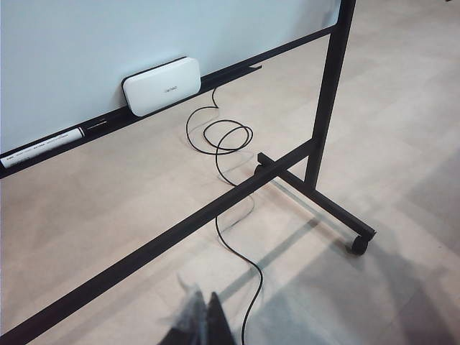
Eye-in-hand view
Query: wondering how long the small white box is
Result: 13.0 centimetres
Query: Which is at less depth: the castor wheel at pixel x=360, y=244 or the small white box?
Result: the small white box
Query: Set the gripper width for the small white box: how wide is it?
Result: 5.9 centimetres
